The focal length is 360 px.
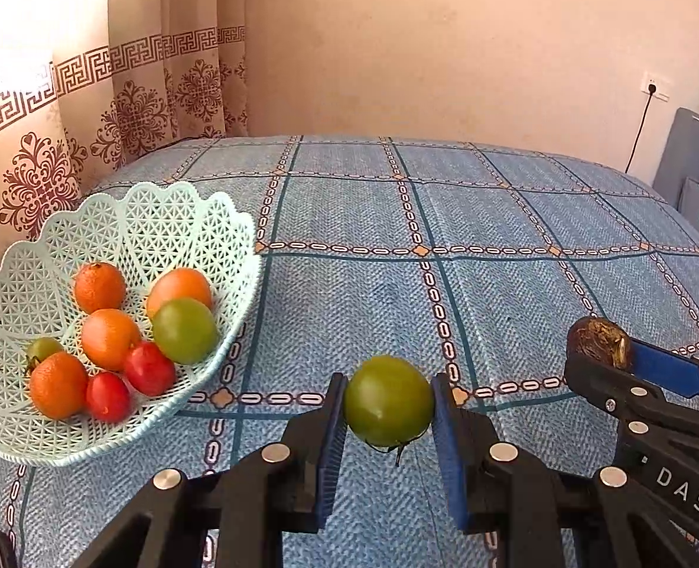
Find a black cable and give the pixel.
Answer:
(651,87)

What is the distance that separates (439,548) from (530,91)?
1313 millimetres

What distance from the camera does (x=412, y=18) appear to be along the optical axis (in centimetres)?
88.6

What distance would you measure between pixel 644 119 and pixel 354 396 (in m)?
1.65

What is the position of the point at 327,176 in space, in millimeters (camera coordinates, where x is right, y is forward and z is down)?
(-24, 370, -112)

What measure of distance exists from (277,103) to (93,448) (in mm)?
1178

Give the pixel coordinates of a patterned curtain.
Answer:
[37, 172]

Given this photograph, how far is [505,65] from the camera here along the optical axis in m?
0.96

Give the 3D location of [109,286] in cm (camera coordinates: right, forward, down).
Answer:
(-16.1, 20.3, 0.1)

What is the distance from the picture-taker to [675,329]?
0.709ft

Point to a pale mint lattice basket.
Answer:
(37,440)

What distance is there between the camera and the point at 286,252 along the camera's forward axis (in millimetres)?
271

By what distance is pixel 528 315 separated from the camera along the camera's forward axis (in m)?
0.23

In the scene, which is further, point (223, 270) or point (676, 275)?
point (676, 275)

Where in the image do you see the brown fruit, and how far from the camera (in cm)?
[597, 341], 14.1 cm

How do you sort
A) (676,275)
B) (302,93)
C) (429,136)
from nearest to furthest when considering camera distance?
(676,275) < (302,93) < (429,136)

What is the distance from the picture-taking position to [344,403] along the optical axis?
111 millimetres

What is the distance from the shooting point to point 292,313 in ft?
0.75

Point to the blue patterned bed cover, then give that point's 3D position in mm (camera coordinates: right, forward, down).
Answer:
[451,272], at (76, 267, -9)

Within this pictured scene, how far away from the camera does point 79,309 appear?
8.54 inches

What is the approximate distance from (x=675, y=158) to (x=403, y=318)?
1.65m

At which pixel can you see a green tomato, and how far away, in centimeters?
[389, 401], 10.3 centimeters

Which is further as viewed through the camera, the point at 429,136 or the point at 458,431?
the point at 429,136
